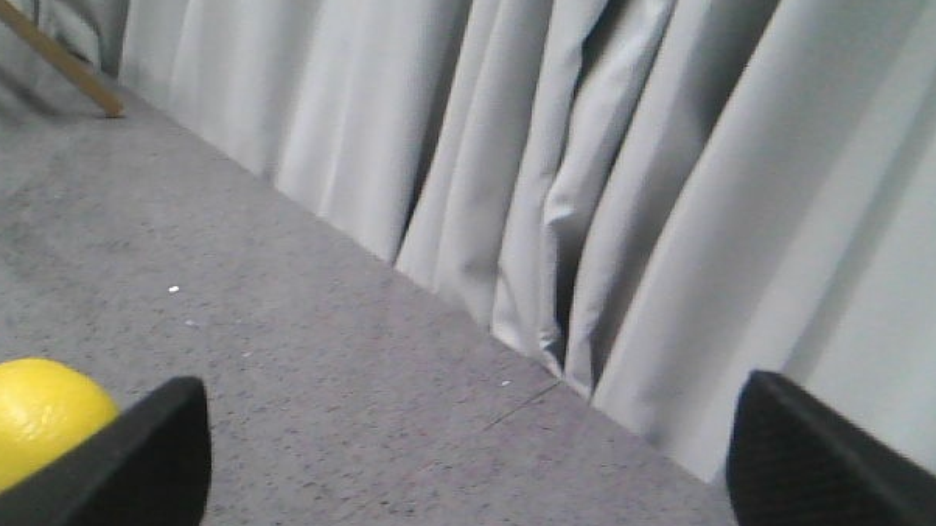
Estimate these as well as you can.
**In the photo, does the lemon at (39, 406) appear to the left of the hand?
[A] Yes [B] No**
A

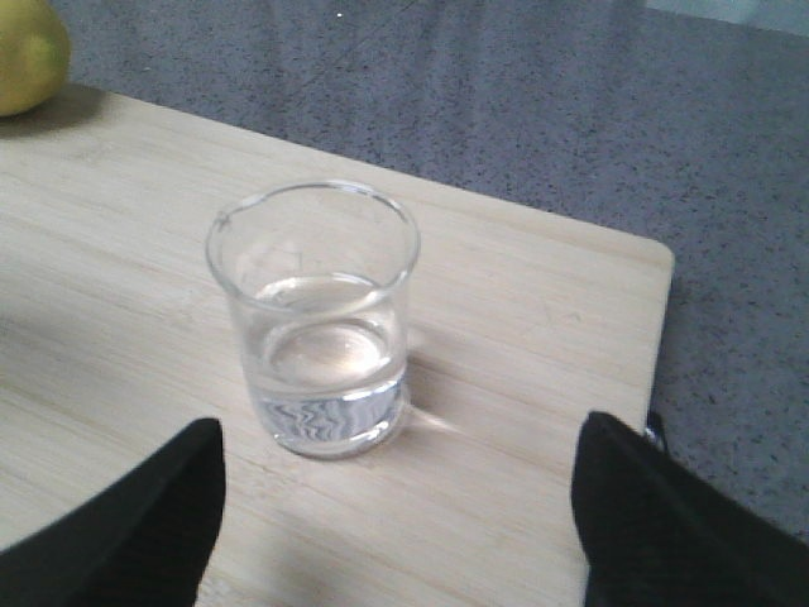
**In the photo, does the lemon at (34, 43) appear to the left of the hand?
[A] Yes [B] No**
A

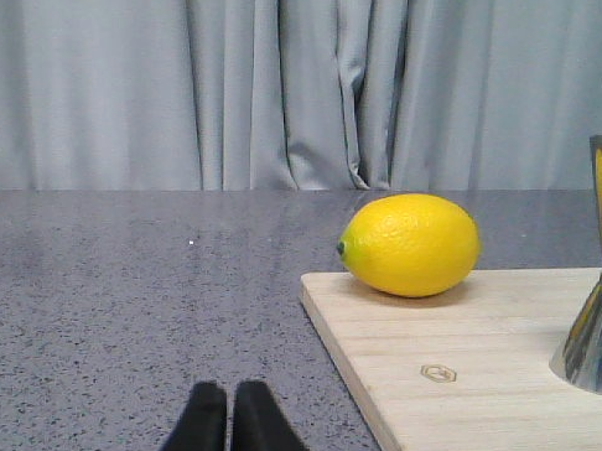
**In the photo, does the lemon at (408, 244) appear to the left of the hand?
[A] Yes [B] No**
B

